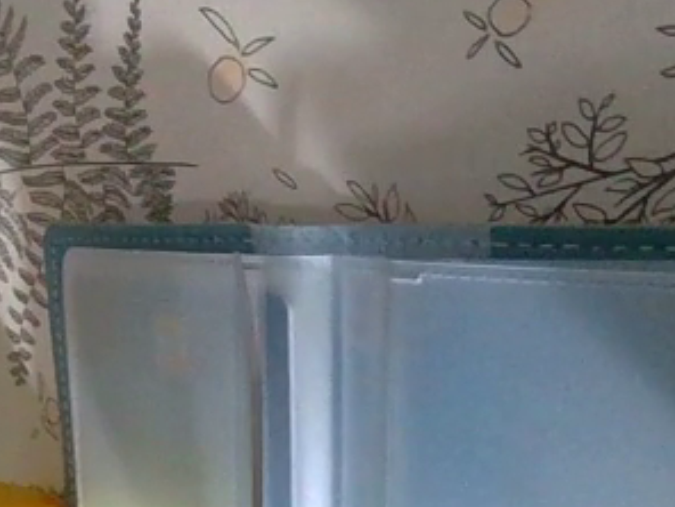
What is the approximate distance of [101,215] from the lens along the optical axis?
17.7 cm

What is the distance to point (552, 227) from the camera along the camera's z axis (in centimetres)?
11.4

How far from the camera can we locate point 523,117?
12.0 centimetres

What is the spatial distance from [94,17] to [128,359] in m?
0.068

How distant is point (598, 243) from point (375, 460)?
43 mm

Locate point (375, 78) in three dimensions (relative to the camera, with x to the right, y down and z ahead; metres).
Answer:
(0.005, -0.025, 0.134)

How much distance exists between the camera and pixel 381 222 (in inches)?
5.30

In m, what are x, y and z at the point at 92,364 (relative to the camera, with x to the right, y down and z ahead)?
(-0.046, 0.021, 0.162)

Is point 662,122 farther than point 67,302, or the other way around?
point 67,302

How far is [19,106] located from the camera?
19.3 centimetres

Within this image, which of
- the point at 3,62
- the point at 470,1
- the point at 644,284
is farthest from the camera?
the point at 3,62

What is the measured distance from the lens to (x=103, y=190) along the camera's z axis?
0.577ft

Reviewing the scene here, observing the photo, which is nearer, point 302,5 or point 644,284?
point 644,284

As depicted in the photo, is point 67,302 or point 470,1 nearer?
point 470,1

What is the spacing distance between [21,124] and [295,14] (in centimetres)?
8.0

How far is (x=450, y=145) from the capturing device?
0.127 meters

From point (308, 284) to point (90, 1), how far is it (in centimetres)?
8.2

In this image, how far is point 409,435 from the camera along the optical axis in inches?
4.81

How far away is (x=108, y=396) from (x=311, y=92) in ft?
0.216

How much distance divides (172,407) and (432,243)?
0.056 meters

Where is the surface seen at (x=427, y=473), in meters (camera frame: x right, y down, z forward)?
(0.012, 0.030, 0.121)

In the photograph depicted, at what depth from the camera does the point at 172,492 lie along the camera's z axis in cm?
15.1

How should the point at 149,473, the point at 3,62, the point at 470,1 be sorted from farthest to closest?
the point at 3,62, the point at 149,473, the point at 470,1
